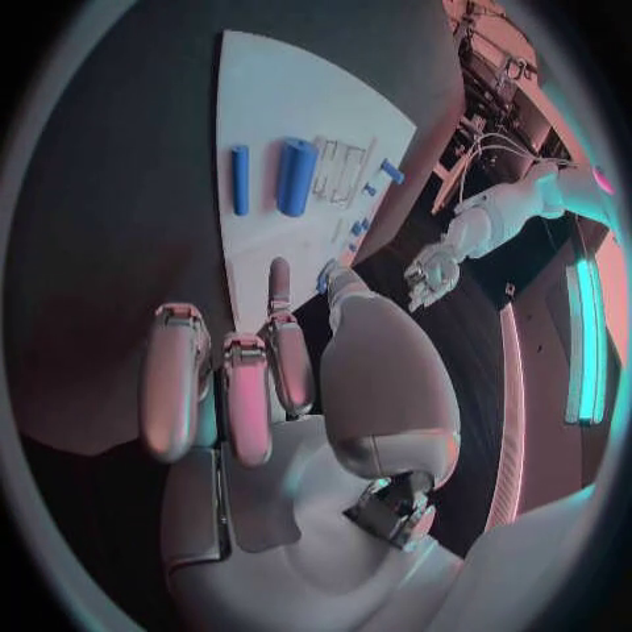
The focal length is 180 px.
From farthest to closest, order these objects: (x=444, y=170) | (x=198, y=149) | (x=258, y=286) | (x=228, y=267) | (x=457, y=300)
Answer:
(x=457, y=300) → (x=444, y=170) → (x=258, y=286) → (x=228, y=267) → (x=198, y=149)

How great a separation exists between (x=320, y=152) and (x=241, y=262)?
0.14 meters

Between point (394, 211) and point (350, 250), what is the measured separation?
24.0cm

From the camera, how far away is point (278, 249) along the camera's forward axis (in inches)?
9.83

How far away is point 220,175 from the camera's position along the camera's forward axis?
11.9cm

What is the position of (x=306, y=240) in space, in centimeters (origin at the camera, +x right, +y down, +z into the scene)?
(-1.0, -9.9, 28.3)

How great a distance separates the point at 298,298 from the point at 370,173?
0.26m

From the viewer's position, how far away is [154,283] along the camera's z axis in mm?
131

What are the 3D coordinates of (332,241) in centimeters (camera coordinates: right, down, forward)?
(4.1, -11.9, 34.8)

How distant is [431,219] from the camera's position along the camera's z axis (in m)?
1.69

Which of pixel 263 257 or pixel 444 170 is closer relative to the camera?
pixel 263 257

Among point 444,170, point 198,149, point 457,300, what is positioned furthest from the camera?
point 457,300

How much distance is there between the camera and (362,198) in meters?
0.30

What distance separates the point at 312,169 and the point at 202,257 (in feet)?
0.43

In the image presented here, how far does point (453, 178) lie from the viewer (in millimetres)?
990

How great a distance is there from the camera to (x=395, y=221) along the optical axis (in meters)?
0.62

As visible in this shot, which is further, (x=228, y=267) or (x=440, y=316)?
(x=440, y=316)

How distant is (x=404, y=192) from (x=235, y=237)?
1.767 ft

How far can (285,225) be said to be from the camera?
225mm

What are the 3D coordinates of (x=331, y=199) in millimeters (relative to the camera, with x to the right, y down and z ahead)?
(26, -128, 226)

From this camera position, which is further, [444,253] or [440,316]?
[440,316]

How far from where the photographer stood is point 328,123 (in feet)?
0.50

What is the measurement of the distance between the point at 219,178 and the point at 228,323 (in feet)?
0.64
